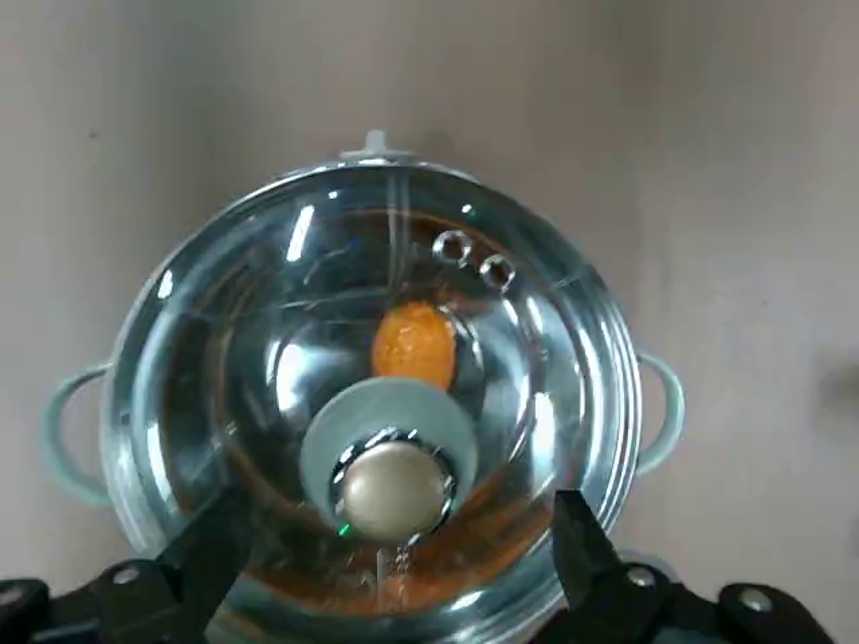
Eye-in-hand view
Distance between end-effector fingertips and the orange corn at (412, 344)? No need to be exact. 0.13 metres
